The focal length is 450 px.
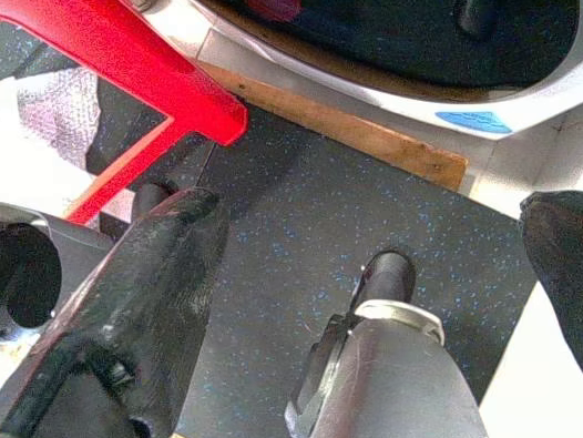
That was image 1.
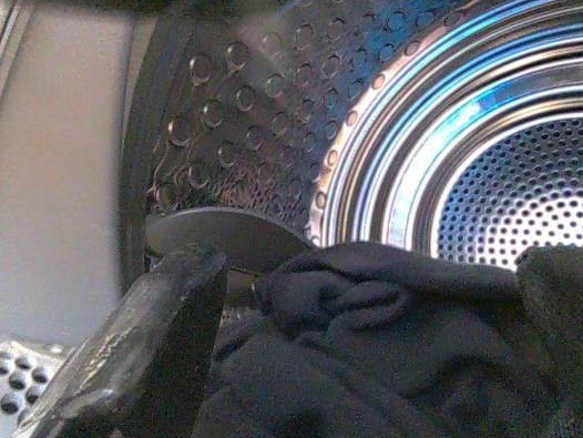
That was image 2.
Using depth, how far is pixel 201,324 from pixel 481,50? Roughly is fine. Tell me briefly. Roughly 21 in.
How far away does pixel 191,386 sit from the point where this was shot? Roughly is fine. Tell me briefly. The depth is 3 in.
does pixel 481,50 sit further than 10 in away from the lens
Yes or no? Yes
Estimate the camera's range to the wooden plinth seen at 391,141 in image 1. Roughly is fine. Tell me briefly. Roughly 27 in.
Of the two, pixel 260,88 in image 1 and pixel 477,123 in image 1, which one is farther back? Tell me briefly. The farther one is pixel 260,88 in image 1.
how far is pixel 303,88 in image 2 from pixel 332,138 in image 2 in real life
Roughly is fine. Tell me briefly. That's roughly 4 in.
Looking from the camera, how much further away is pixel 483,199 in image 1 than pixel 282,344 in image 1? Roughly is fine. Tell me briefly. About 4 in.
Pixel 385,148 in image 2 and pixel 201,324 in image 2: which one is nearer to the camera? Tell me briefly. The closer one is pixel 201,324 in image 2.
